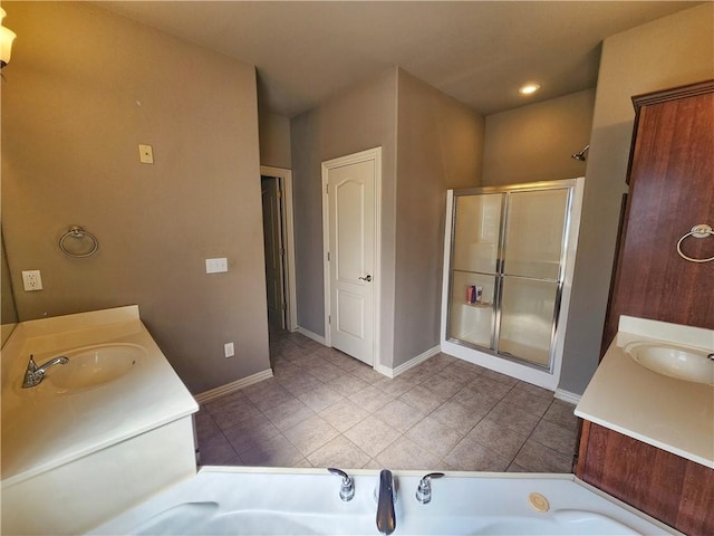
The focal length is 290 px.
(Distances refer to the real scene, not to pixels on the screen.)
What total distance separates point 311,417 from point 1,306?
1.85m

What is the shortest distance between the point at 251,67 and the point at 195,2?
0.65 m

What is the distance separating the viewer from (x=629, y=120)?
6.35 ft

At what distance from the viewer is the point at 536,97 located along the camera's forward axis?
2.91m

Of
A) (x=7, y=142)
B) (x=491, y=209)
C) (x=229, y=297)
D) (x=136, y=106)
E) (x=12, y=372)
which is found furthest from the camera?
(x=491, y=209)

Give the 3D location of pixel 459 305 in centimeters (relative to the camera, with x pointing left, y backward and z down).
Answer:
(-117, -333, 43)

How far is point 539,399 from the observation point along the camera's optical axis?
2.43 m

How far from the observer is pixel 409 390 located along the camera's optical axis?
255 cm

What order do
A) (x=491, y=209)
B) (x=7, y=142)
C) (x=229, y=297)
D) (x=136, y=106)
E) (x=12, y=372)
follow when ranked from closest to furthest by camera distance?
(x=12, y=372) → (x=7, y=142) → (x=136, y=106) → (x=229, y=297) → (x=491, y=209)

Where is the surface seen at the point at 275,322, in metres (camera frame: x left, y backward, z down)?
(1.19, -4.21, 0.78)

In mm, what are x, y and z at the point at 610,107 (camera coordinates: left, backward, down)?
(-1748, -1999, -1103)

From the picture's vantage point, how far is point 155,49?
6.24ft

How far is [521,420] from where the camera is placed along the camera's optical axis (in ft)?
7.08

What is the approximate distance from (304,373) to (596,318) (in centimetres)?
252

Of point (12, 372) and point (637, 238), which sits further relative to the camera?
point (637, 238)

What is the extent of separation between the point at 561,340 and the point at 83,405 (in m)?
3.10

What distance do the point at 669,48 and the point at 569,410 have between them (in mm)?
2531

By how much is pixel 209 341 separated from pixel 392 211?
186 cm

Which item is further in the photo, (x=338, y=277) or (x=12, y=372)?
(x=338, y=277)

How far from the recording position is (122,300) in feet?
6.30

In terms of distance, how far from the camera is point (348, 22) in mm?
1825

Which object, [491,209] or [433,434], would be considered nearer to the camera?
[433,434]

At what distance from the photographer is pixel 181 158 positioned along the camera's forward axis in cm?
206
